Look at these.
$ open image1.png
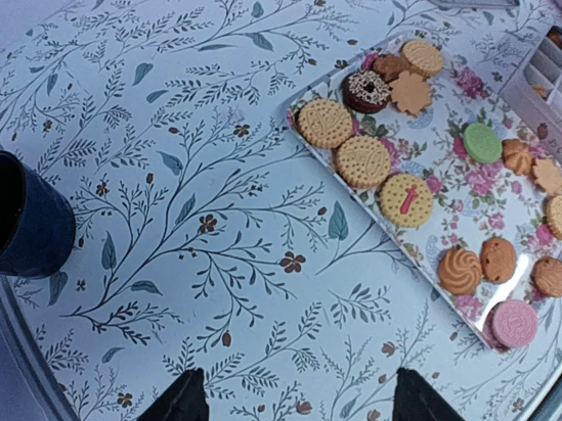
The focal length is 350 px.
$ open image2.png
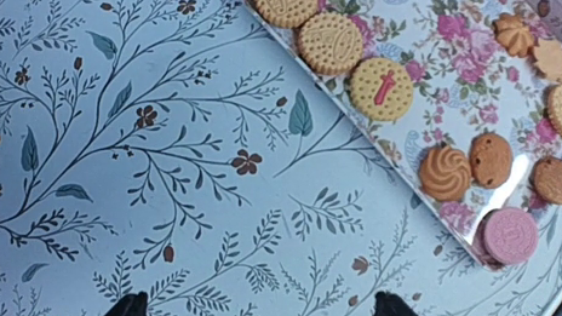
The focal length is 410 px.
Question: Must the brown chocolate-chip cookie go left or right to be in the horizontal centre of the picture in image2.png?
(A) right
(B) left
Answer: (B)

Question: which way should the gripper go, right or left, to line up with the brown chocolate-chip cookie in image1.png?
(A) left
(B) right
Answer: (B)

